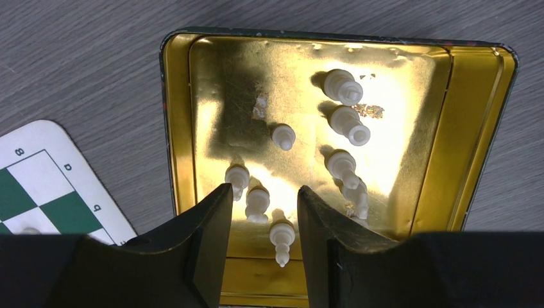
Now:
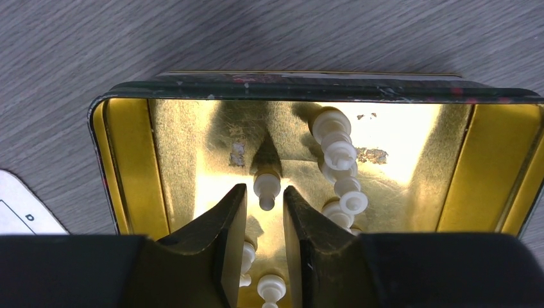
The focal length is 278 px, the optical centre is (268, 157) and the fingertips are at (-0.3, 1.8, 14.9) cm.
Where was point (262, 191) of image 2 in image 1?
[281, 136]
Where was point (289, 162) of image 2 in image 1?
[303, 116]
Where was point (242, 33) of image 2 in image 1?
[270, 5]
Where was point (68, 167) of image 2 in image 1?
[109, 119]
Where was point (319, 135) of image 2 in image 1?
[330, 88]
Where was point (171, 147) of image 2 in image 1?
[205, 98]
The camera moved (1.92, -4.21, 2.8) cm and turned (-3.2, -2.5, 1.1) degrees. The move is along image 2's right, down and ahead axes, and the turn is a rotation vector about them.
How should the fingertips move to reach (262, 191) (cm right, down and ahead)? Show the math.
In image 1: (281, 136)
Lens distortion: small
With the camera's turn undone = (281, 136) rotated by (3.2, 2.5, -1.1) degrees = (293, 120)
Disparity in y = 120 − 191 = -71 px
Pixels from centre = 120 − 157 = -37 px
Depth = (focal length × move down − pixels from centre × move ahead) / disparity = (278 × (-4.21) − (-37) × 2.8) / (-71) = (-1170.38 − (-103.6)) / (-71) = -1066.78 / (-71) = 15.0 cm
Right of the camera = (x − centre x) × depth / focal length = (262 − 268) × 15.0 / 278 = -0.3 cm
Down from the camera = (y − centre y) × depth / focal length = (191 − 157) × 15.0 / 278 = 1.8 cm
Offset = (right, down, depth) − fingertips = (-0.3, 1.8, 15.0) − (-0.3, 1.8, 14.9) = (0.0, 0.0, 0.1) cm
Would closing now pinch that exact spot? yes
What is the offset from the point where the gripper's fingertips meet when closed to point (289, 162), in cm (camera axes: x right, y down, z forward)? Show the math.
In image 1: (303, 116)
Lens distortion: small
With the camera's turn undone = (303, 116) rotated by (3.2, 2.5, -1.1) degrees = (315, 99)
Disparity in y = 99 − 162 = -63 px
Pixels from centre = 99 − 157 = -58 px
Depth = (focal length × move down − pixels from centre × move ahead) / disparity = (278 × (-4.21) − (-58) × 2.8) / (-63) = (-1170.38 − (-162.4)) / (-63) = -1007.98 / (-63) = 16.0 cm
Right of the camera = (x − centre x) × depth / focal length = (289 − 268) × 16.0 / 278 = 1.2 cm
Down from the camera = (y − centre y) × depth / focal length = (162 − 157) × 16.0 / 278 = 0.3 cm
Offset = (right, down, depth) − fingertips = (1.2, 0.3, 16.0) − (-0.3, 1.8, 14.9) = (1.5, -1.5, 1.1) cm
Would closing now pinch that exact spot? no
